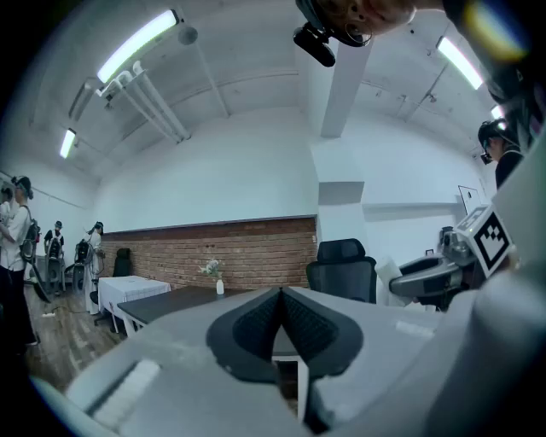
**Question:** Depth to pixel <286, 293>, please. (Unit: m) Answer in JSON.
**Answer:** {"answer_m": 0.10}

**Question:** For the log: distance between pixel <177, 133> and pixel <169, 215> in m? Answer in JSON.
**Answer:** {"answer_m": 1.26}

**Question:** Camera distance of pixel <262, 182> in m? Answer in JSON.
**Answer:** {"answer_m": 1.22}

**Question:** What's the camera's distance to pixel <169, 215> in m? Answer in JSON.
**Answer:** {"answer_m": 1.24}

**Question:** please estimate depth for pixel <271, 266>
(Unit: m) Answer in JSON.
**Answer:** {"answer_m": 1.15}

